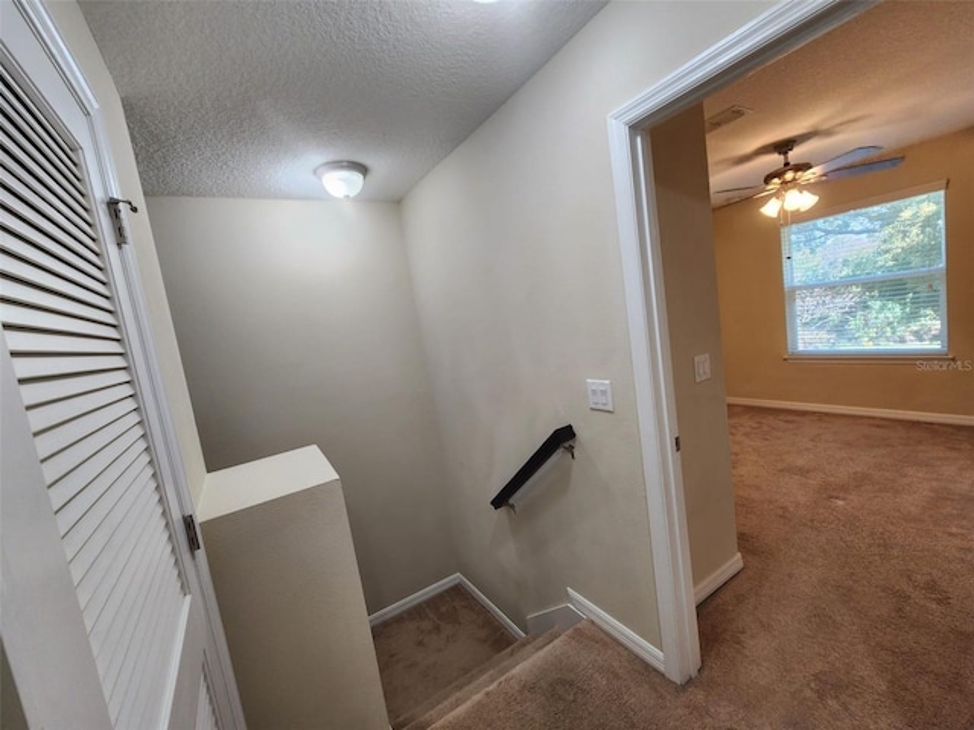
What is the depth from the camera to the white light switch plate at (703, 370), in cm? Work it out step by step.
Opposite edges: (701, 354), (703, 381)
Actual size parallel to the image plane ≈ 12.7 cm
Size in the image = √((703 - 701)² + (381 - 354)²) = 27 px
Focal length ≈ 400 px
Depth = focal length × actual size / size in the image = 400 × 12.7 / 27 = 188.1 cm
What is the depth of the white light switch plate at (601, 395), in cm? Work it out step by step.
Opposite edges: (599, 379), (599, 411)
Actual size parallel to the image plane ≈ 12.3 cm
Size in the image = 411 - 379 = 32 px
Depth = focal length × actual size / size in the image = 400 × 12.3 / 32 = 153.8 cm
